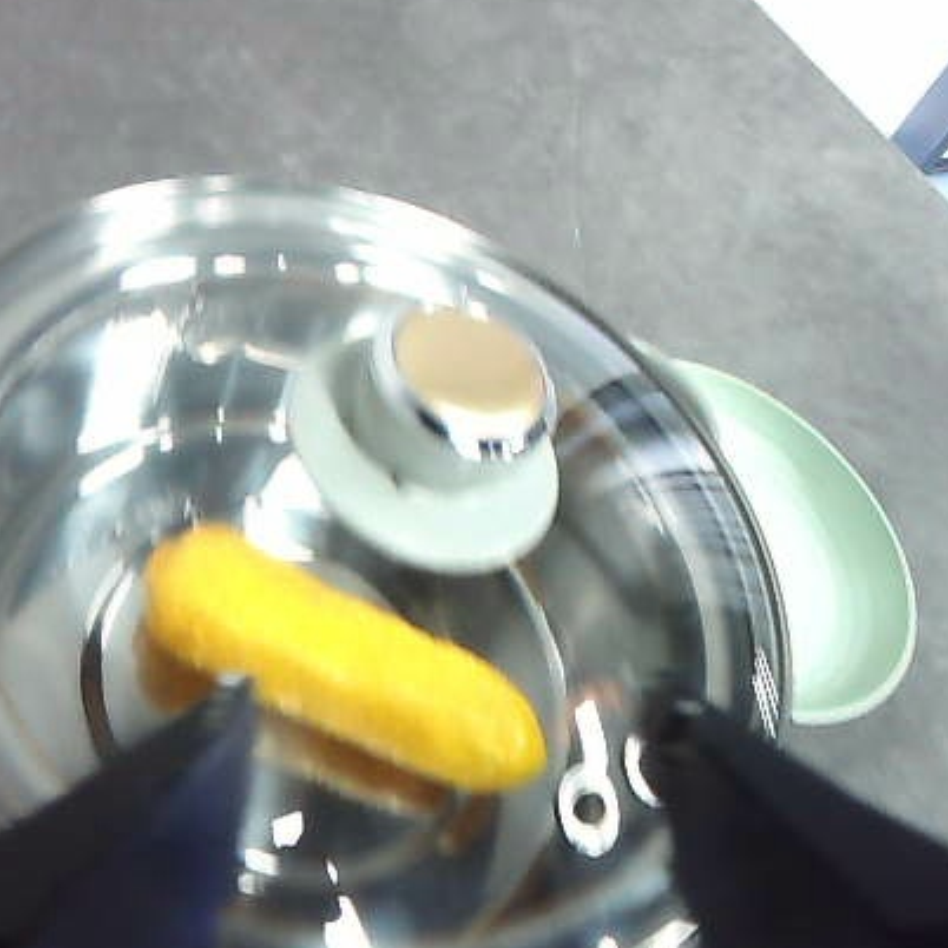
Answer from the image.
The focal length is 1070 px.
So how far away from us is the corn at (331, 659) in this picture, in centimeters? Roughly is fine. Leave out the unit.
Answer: 32
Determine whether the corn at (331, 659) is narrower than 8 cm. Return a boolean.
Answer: true
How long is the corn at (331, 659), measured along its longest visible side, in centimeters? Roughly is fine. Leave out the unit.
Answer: 13
